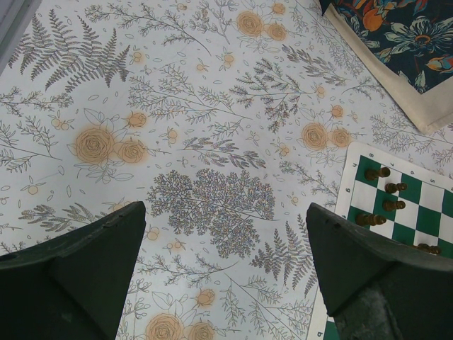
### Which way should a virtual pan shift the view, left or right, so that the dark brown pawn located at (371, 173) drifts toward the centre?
Right

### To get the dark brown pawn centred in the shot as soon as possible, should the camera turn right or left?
Right

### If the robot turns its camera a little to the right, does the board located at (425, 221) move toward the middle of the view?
Yes

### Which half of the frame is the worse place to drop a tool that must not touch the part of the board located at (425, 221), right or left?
Right

